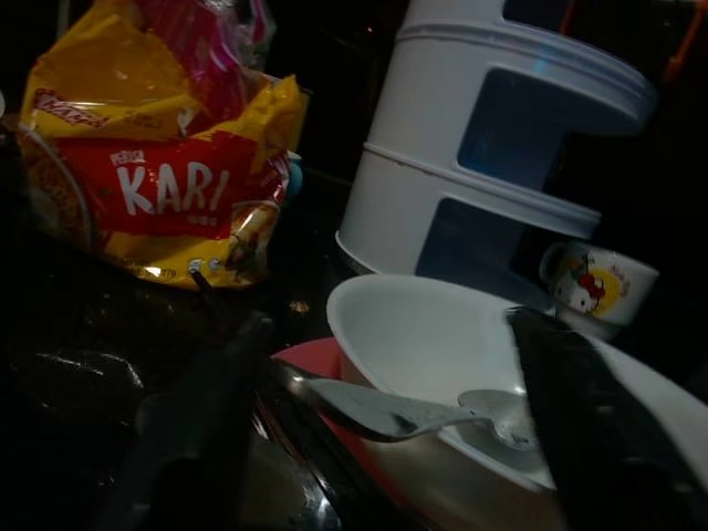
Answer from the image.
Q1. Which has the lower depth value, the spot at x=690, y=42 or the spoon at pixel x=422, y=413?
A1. the spoon at pixel x=422, y=413

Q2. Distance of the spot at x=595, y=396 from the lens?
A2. 7.2cm

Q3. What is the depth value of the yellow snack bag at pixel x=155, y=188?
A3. 25.1cm

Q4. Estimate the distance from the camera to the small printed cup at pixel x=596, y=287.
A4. 42.7cm

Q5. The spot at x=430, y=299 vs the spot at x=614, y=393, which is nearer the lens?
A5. the spot at x=614, y=393

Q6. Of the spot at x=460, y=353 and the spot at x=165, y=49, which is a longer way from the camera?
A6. the spot at x=165, y=49

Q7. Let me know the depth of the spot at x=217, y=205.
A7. 27.7cm

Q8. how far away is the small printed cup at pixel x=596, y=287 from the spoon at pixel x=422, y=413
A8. 38.9cm

